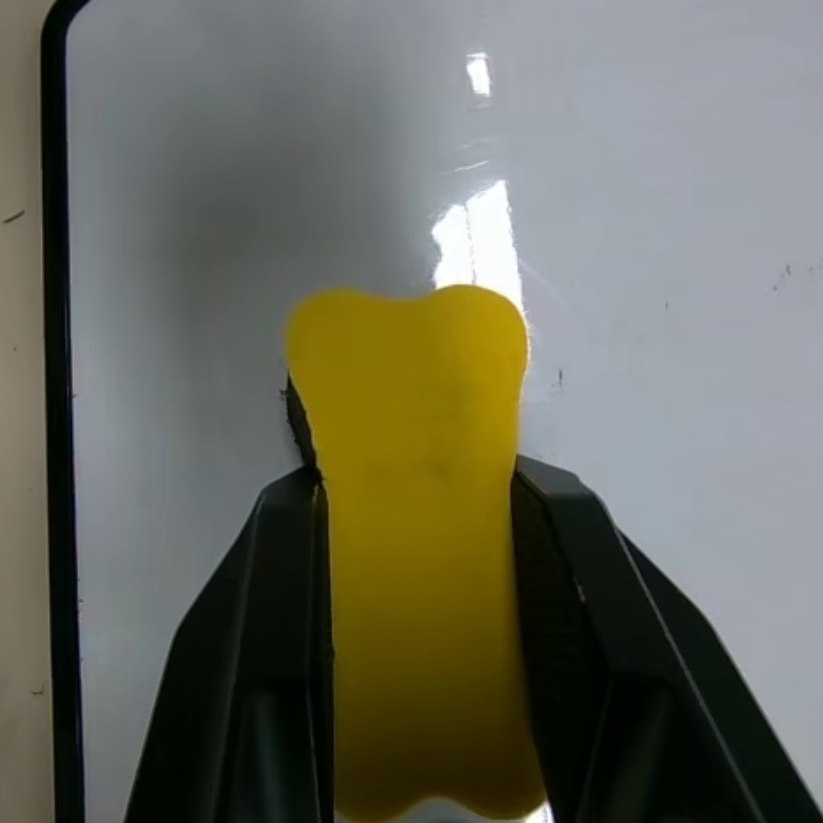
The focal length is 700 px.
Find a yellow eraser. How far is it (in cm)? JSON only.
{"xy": [410, 530], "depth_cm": 8.4}
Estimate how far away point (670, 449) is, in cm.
11.1
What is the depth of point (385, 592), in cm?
8.3
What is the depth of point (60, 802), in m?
0.11
